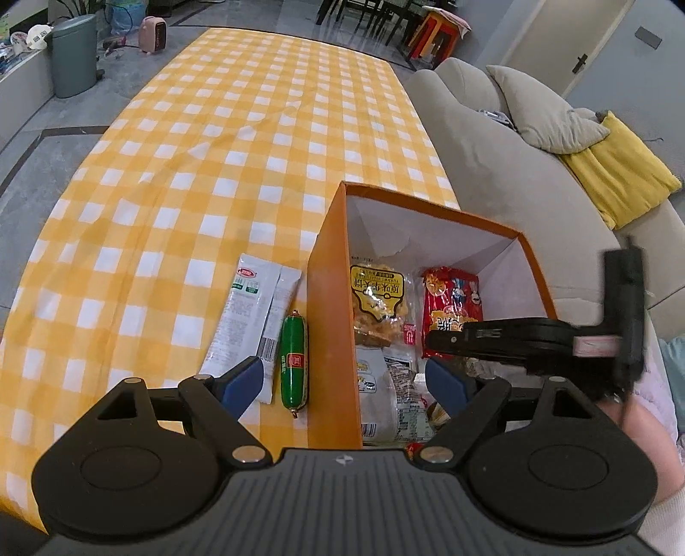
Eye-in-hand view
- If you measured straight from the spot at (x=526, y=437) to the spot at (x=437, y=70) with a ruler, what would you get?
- 135.1 centimetres
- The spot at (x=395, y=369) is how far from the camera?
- 26.7 centimetres
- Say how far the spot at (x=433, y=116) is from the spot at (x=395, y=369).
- 90.1 centimetres
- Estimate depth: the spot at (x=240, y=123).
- 42.6 centimetres
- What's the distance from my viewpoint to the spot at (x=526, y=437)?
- 6.1 centimetres
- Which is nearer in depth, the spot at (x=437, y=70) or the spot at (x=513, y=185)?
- the spot at (x=513, y=185)
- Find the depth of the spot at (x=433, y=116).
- 88.5 centimetres
